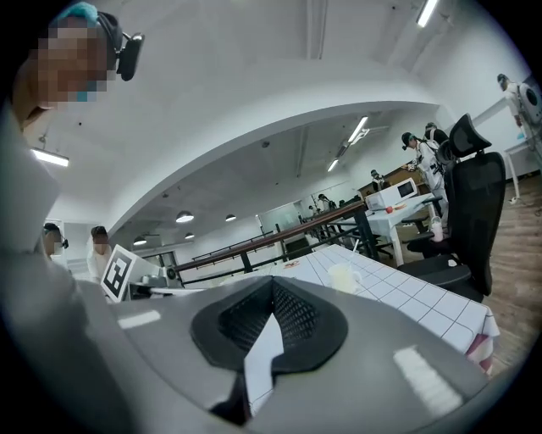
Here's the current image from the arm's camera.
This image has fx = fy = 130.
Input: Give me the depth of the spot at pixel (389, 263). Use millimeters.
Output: Looks like 1415 mm.
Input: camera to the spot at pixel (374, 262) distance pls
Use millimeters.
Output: Its depth is about 450 mm.
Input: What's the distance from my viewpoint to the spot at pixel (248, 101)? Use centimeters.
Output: I'd estimate 134.3 cm.
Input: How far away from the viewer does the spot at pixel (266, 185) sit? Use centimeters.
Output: The depth is 586.1 cm.
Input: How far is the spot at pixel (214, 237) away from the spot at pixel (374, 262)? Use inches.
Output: It's about 261.6 in.
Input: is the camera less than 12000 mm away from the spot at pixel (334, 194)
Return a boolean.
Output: True
